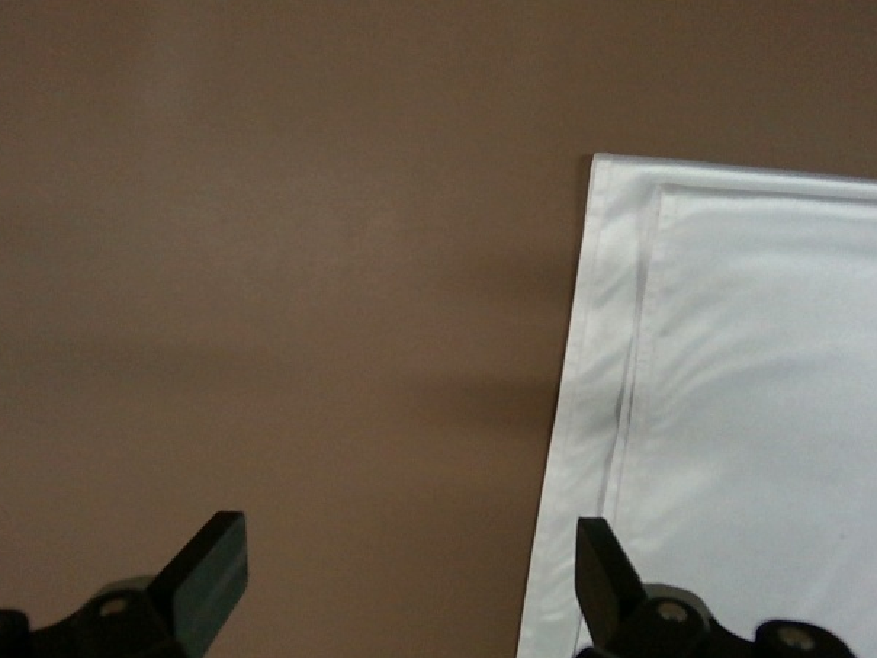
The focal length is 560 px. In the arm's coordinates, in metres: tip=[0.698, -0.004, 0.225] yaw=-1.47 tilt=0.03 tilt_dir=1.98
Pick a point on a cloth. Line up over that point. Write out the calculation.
Cloth: at (731, 411)
Where the gripper would land: (441, 390)
Offset right in the image ~ 0.195 m
Offset up in the image ~ -0.018 m
Image right, in the arm's axes = (cos(yaw), sin(yaw)) = (cos(-1.47), sin(-1.47)) = (0.101, -0.995)
Image up, in the arm's axes = (-sin(yaw), cos(yaw)) = (0.995, 0.101)
Move = offset right * image right + offset up * image up = 0.195 * (0.101, -0.995) + (-0.018) * (0.995, 0.101) = (0.002, -0.196) m
New position = tip + move = (0.698, -0.004) + (0.002, -0.196) = (0.700, -0.200) m
Distance to move = sqrt(0.002**2 + (-0.196)**2) = 0.196 m
Lined up before moving (within 0.02 m)? 0.196 >= 0.02, so no
